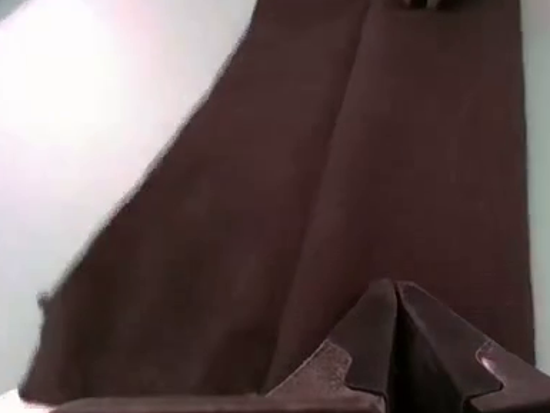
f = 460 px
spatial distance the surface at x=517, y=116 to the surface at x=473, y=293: 3.2 inches
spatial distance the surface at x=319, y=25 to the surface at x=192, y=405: 9.5 inches
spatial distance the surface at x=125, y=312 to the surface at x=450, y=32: 7.1 inches
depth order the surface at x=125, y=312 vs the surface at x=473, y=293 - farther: the surface at x=125, y=312
